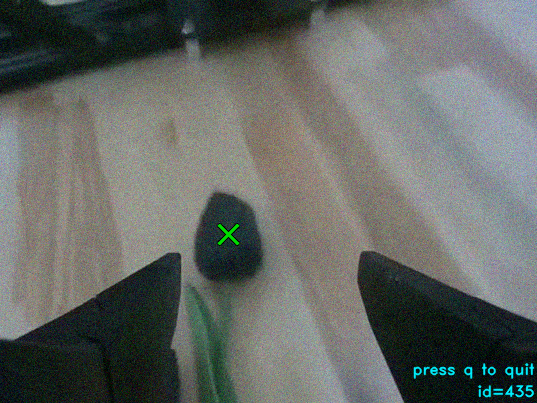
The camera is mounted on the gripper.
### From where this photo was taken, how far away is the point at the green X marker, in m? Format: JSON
{"answer_m": 0.178}

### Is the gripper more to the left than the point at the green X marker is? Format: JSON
{"answer": false}

